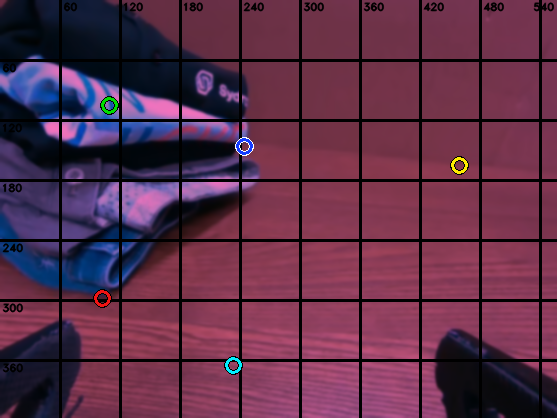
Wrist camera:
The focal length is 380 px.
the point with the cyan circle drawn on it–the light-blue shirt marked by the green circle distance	0.21 metres
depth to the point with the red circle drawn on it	0.30 metres
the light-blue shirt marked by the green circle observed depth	0.27 metres
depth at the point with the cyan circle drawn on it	0.26 metres
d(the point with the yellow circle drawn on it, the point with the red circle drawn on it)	0.56 metres
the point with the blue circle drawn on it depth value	0.58 metres
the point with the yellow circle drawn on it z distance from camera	0.62 metres
